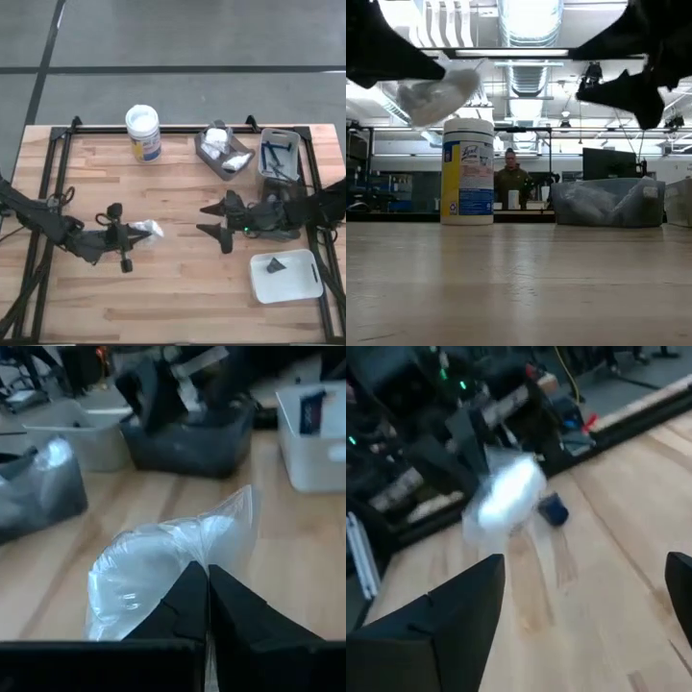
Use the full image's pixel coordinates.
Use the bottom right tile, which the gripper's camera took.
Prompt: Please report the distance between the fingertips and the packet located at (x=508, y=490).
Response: The gap is 11.6cm.

